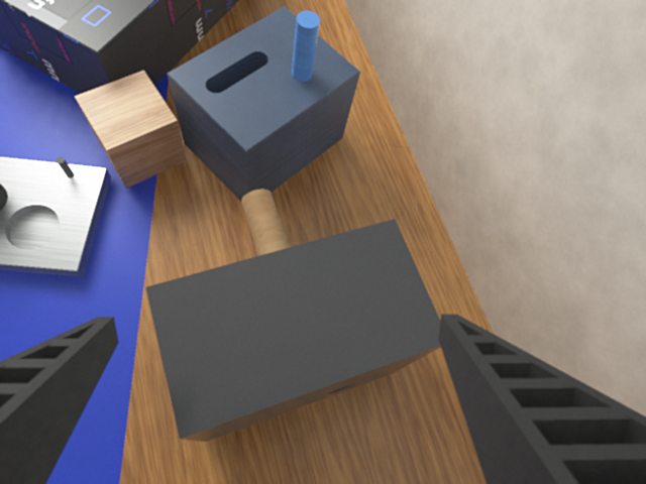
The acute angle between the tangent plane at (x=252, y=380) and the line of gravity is 90°.
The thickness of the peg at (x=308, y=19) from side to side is 14 mm.
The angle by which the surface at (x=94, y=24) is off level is 0°.
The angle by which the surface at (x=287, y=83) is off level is 0°.
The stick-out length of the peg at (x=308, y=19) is 43 mm.
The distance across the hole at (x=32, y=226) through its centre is 33 mm.
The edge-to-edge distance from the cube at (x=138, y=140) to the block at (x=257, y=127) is 5 mm.
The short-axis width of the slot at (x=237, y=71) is 13 mm.
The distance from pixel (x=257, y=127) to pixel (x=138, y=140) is 84 mm.
